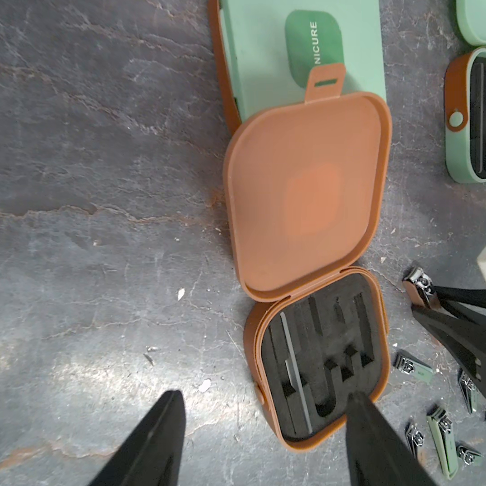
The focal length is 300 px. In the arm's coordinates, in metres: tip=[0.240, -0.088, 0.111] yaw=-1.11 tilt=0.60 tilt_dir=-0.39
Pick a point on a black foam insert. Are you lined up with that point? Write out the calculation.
Black foam insert: pixel (321, 364)
Spot straight below the gripper: (186, 314)
Offset right in the picture ~ 0.092 m
Offset up in the picture ~ -0.046 m
Picture right, in the arm's axes = (cos(yaw), sin(yaw)) = (cos(-1.11), sin(-1.11)) = (0.445, -0.896)
Picture up, in the arm's axes = (-sin(yaw), cos(yaw)) = (0.896, 0.445)
Move = offset right * picture right + offset up * picture up = 0.092 * (0.445, -0.896) + (-0.046) * (0.896, 0.445) = (0.000, -0.103) m
Target = tip + move = (0.240, -0.088) + (0.000, -0.103) = (0.240, -0.191) m
Distance to move = sqrt(0.000**2 + (-0.103)**2) = 0.103 m
Lined up (within 0.02 m)? 0.103 >= 0.02, so no
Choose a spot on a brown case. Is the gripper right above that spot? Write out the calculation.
Brown case: pixel (308, 196)
Spot straight below the gripper: (186, 314)
Offset right in the picture ~ 0.064 m
Offset up in the picture ~ 0.065 m
Picture right, in the arm's axes = (cos(yaw), sin(yaw)) = (cos(-1.11), sin(-1.11)) = (0.445, -0.896)
Picture up, in the arm's axes = (-sin(yaw), cos(yaw)) = (0.896, 0.445)
Move = offset right * picture right + offset up * picture up = 0.064 * (0.445, -0.896) + 0.065 * (0.896, 0.445) = (0.087, -0.028) m
Target = tip + move = (0.240, -0.088) + (0.087, -0.028) = (0.327, -0.116) m
Distance to move = sqrt(0.087**2 + (-0.028)**2) = 0.091 m
Lined up (within 0.02 m)? 0.091 >= 0.02, so no
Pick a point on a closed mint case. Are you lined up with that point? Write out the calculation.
Closed mint case: pixel (298, 37)
Spot straight below the gripper: (186, 314)
Offset right in the picture ~ 0.061 m
Offset up in the picture ~ 0.150 m
Picture right, in the arm's axes = (cos(yaw), sin(yaw)) = (cos(-1.11), sin(-1.11)) = (0.445, -0.896)
Picture up, in the arm's axes = (-sin(yaw), cos(yaw)) = (0.896, 0.445)
Move = offset right * picture right + offset up * picture up = 0.061 * (0.445, -0.896) + 0.150 * (0.896, 0.445) = (0.162, 0.012) m
Target = tip + move = (0.240, -0.088) + (0.162, 0.012) = (0.402, -0.076) m
Distance to move = sqrt(0.162**2 + 0.012**2) = 0.162 m
Lined up (within 0.02 m)? 0.162 >= 0.02, so no
